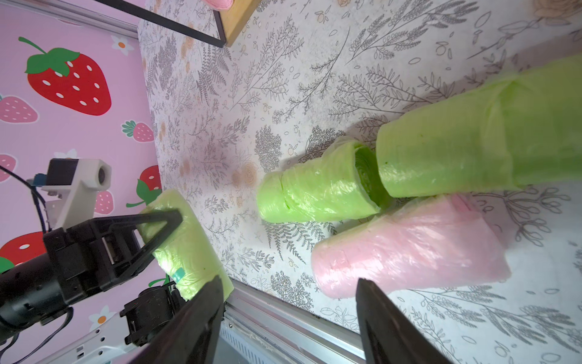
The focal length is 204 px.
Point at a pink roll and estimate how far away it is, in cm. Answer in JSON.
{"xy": [409, 246], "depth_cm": 13.4}
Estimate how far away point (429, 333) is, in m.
0.17
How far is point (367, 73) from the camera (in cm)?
18.6
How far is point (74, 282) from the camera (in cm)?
18.6
